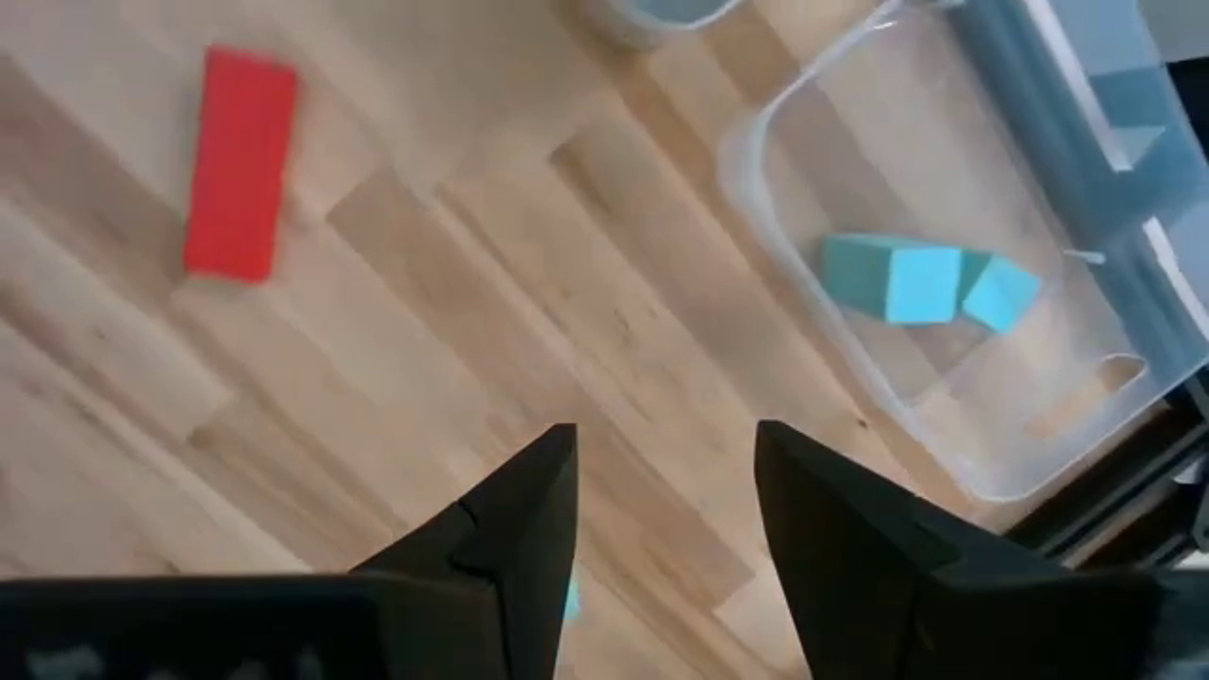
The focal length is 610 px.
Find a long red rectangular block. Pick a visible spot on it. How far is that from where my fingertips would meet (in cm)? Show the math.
Where the fingertips would meet: at (676, 447), depth ≈ 10.9 cm
Long red rectangular block: at (250, 97), depth ≈ 24.4 cm
Forward = object depth - fingertip depth = 24.4 - 10.9 = 13.5 cm
Right of the fingertips ≈ -15.8 cm
Down from the fingertips ≈ -11.8 cm
Distance = √(forward² + right² + down²) = √(13.5² + (-15.8)² + (-11.8)²) = 23.9 cm
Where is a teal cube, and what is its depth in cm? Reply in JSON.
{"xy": [892, 276], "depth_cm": 24.3}
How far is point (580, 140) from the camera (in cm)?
27.8
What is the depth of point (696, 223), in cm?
29.4
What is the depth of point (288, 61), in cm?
25.4
